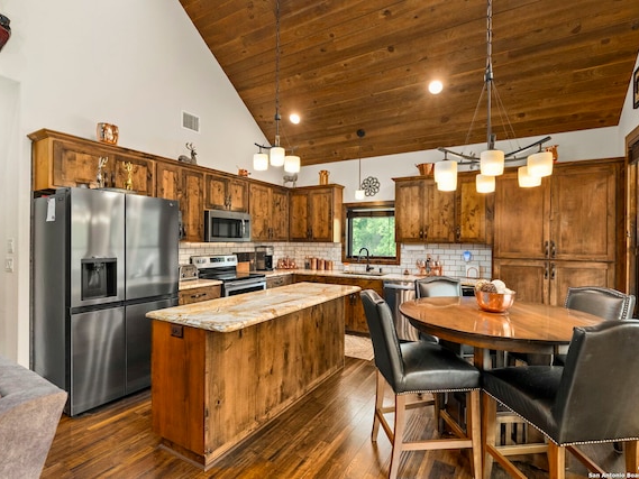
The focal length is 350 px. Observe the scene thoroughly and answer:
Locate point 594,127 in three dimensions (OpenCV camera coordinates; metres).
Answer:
(3.42, -1.39, 4.23)

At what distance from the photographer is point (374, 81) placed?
4.53 metres

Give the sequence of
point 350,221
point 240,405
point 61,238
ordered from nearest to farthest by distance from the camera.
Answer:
1. point 240,405
2. point 61,238
3. point 350,221

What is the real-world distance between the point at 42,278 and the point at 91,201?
33.2 inches

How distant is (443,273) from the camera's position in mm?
5115

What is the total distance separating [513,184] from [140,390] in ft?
15.5

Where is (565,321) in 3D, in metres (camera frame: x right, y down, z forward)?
(1.60, 0.53, 2.23)

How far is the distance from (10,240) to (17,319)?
716mm

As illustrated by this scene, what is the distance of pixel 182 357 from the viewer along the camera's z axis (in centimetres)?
221

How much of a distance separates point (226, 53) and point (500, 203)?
428 cm

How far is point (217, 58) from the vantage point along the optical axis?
509 cm

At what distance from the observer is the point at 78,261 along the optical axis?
111 inches

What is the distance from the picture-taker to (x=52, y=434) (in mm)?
1255

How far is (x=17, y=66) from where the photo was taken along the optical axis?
313 centimetres

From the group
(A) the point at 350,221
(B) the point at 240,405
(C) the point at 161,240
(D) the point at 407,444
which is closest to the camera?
(D) the point at 407,444

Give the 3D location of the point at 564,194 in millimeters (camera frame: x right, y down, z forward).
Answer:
(2893, -531, 4032)

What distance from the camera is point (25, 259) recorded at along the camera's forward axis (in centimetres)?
314

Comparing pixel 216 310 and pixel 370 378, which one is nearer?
pixel 216 310

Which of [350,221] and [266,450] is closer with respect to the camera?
[266,450]

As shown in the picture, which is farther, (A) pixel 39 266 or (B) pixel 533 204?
(B) pixel 533 204

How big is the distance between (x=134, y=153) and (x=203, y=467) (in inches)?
120

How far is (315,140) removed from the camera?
574cm

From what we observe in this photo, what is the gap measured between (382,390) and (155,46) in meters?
4.63
